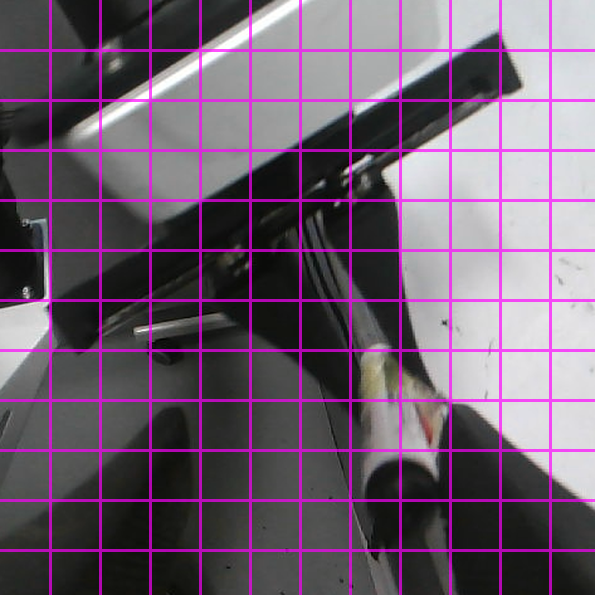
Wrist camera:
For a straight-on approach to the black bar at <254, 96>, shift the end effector 1cm left and 6cm up.
